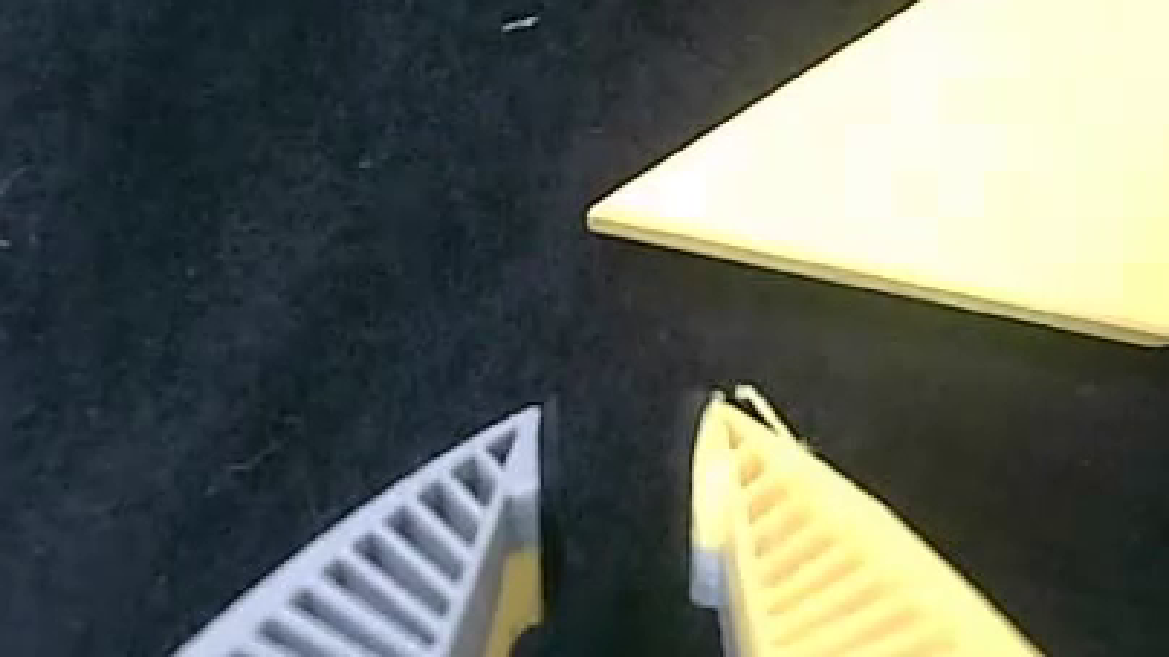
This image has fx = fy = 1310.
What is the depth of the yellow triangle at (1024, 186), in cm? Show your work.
True span ≈ 4.3 cm
Edge pixels: (912, 7), (1121, 340)
Apparent span = sqrt((1121 - 912)^2 + (340 - 7)^2) = 393 px
Depth = focal length * true span / apparent span = 1310 * 4.3 / 393 = 14.3 cm
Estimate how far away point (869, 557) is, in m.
0.106
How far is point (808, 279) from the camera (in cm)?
14.8
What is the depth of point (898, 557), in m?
0.106
